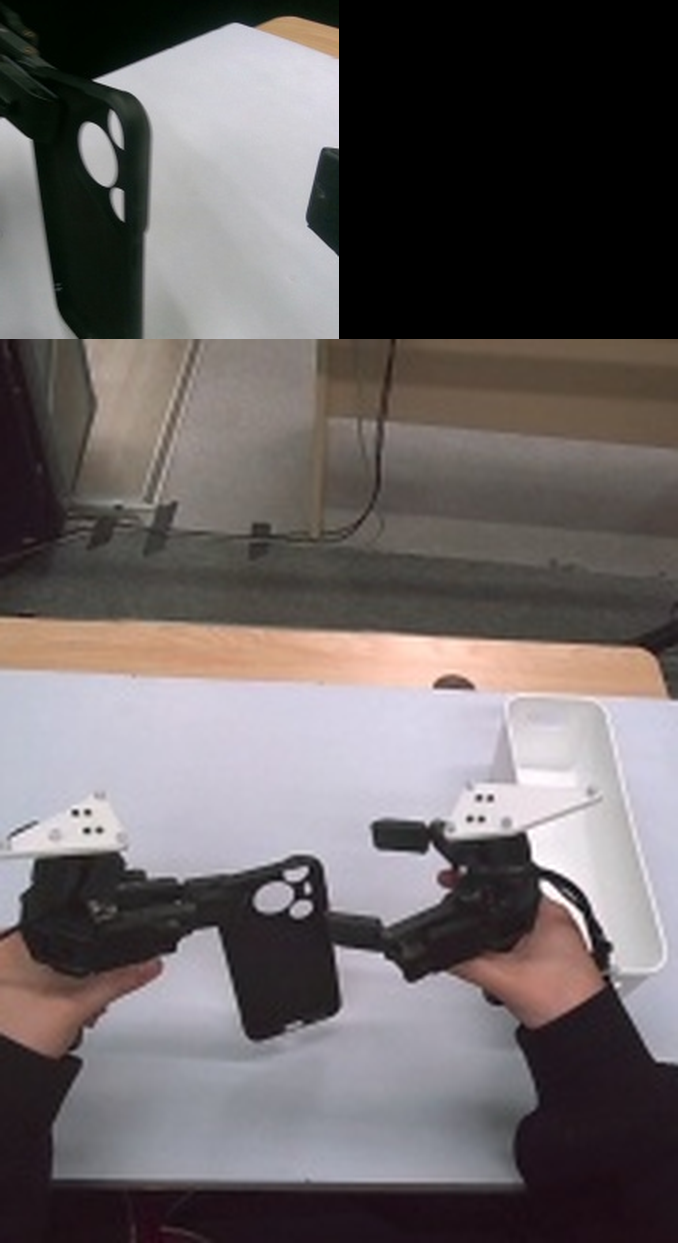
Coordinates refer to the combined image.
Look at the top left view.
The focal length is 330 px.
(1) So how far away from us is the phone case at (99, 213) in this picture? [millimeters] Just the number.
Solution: 143
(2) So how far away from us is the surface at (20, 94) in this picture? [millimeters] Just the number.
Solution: 134
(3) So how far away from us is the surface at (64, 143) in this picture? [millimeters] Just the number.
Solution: 146
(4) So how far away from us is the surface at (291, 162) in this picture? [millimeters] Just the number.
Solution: 321
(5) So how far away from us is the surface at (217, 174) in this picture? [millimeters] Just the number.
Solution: 323
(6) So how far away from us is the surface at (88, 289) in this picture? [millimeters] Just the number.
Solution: 173
